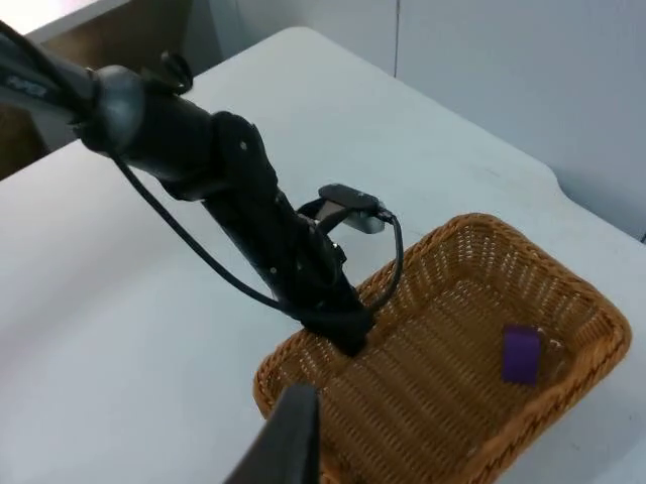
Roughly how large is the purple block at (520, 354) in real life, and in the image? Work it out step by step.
True size ≈ 5.3 cm
Edge pixels: (520, 382), (522, 326)
Apparent size = sqrt((522 - 520)^2 + (382 - 326)^2) = 56 px
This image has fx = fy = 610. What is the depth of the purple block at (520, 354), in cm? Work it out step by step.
Distance = focal length * true size / apparent size = 610 * 5.3 / 56 = 57.7 cm
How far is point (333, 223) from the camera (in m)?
0.536
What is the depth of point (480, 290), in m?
0.663
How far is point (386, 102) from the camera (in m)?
0.880
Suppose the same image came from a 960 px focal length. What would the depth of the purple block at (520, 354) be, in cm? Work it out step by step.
Distance = focal length * true size / apparent size = 960 * 5.3 / 56 = 90.9 cm
